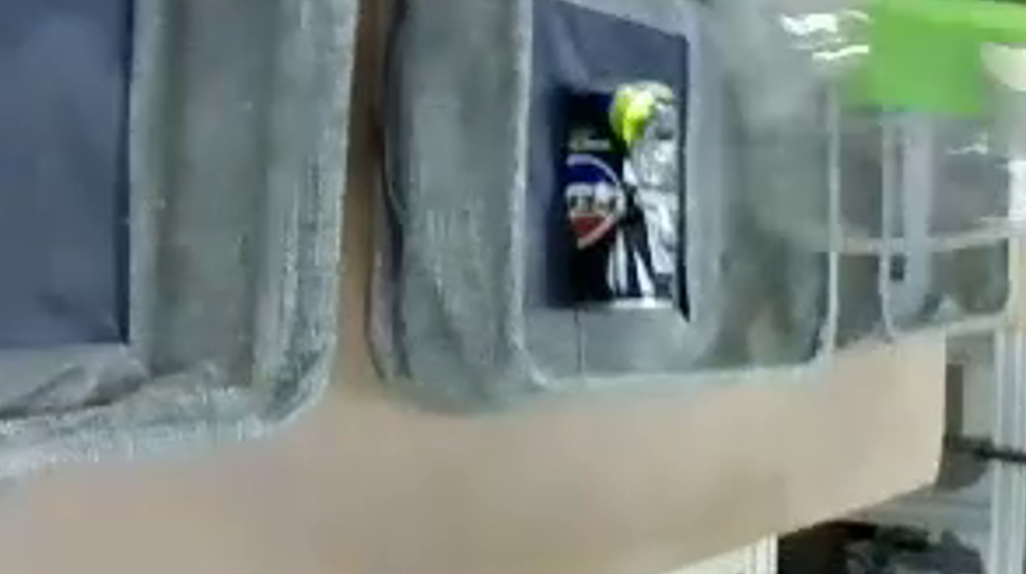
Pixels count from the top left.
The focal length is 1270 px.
Measured end to end, the dark can at x=618, y=131 is approximately ten centimetres.
